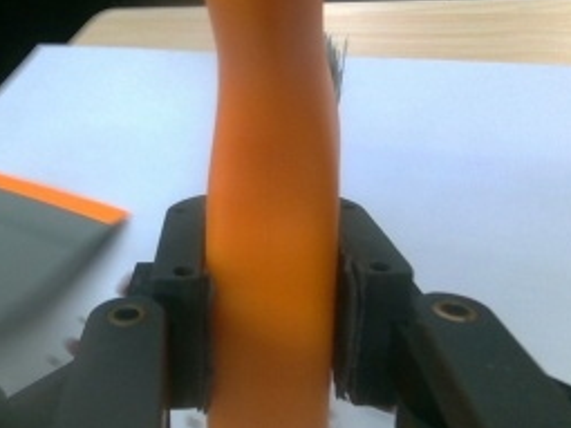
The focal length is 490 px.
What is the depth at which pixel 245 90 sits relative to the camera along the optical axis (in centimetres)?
7.3

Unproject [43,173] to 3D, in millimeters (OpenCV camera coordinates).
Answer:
(-201, -34, 382)

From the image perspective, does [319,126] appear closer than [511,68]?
Yes

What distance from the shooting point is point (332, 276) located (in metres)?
0.08

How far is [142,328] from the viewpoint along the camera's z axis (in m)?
0.06

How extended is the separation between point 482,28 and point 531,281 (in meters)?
0.23

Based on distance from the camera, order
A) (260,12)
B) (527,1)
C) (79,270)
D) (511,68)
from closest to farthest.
(260,12)
(79,270)
(511,68)
(527,1)

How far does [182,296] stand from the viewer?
0.07 m

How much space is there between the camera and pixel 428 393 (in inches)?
2.57

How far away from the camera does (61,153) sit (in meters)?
0.39

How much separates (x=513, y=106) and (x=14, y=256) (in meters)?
0.34

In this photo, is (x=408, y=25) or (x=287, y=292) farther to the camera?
(x=408, y=25)

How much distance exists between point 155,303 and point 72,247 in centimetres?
27.6

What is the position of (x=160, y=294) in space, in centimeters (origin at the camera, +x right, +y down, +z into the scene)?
(-1.9, 1.2, 7.2)

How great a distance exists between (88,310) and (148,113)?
0.18m

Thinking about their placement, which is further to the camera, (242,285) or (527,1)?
(527,1)

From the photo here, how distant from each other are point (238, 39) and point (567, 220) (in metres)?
0.23

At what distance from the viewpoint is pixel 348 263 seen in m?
0.08

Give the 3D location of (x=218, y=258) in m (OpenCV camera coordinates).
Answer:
(-0.011, 0.007, 0.079)

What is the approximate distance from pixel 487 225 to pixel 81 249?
23.4 cm

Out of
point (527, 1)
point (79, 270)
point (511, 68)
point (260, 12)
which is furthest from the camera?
point (527, 1)

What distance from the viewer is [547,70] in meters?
0.32

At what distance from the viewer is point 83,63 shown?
472mm
